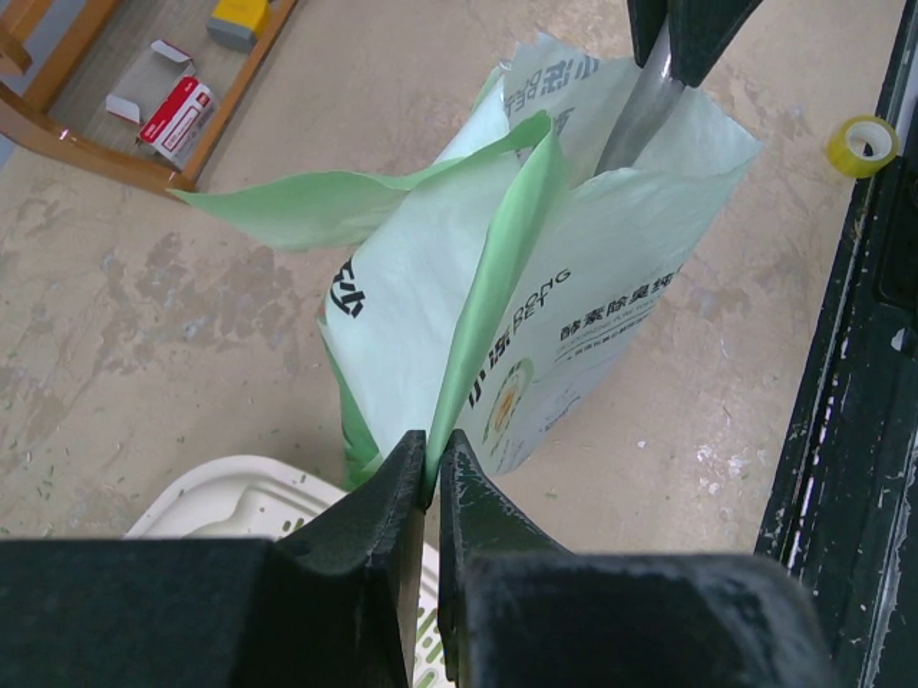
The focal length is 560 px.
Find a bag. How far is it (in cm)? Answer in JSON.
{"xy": [508, 271], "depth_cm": 13.8}
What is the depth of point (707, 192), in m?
0.222
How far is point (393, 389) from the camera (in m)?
0.189
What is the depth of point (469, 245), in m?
0.177
